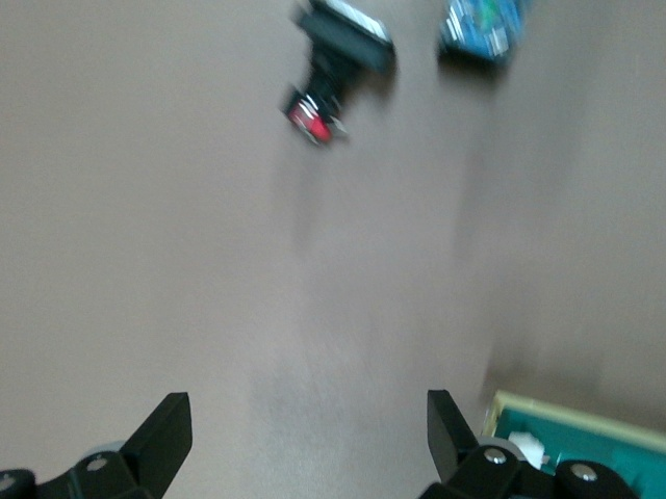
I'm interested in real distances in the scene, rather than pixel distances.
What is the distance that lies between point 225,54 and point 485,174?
0.541 feet

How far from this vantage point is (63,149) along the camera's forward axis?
0.838ft

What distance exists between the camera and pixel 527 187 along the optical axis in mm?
223

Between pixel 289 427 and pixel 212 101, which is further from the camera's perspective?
pixel 289 427

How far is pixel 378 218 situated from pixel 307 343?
9.0cm

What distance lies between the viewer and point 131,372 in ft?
0.896

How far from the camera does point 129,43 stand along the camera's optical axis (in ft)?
0.786

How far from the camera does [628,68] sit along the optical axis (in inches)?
8.19

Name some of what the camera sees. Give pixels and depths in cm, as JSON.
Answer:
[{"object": "switch", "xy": [331, 64], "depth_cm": 20.5}]

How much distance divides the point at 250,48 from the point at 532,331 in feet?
0.762

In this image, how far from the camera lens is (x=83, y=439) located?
0.939ft

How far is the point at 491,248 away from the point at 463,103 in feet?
0.272

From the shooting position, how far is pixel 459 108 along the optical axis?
0.221 metres

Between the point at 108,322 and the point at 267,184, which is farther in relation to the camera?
the point at 108,322

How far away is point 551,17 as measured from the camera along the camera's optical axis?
0.209m

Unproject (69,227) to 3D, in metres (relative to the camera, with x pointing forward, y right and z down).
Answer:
(0.263, -0.175, -0.016)

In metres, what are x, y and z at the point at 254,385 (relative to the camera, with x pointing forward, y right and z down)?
(0.262, -0.053, 0.088)
